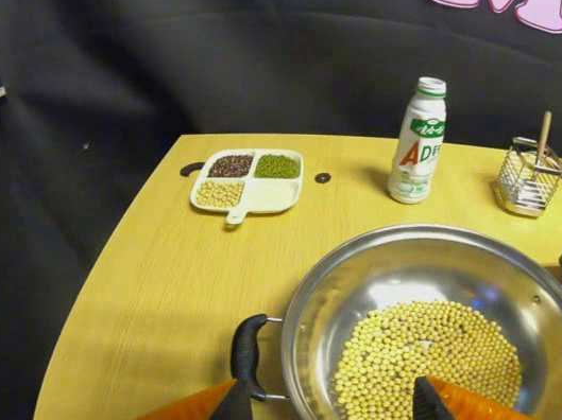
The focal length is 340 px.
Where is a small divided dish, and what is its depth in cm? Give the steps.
Pixel: (269, 194)
Edges: (192, 186), (301, 186)
Apparent size = 301 − 192 = 109 px
Real size ≈ 16.4 cm
Distance = focal length × real size / apparent size = 340 × 16.4 / 109 = 51.2 cm
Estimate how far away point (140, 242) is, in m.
0.404
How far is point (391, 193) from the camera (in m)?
0.507
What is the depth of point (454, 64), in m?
0.599
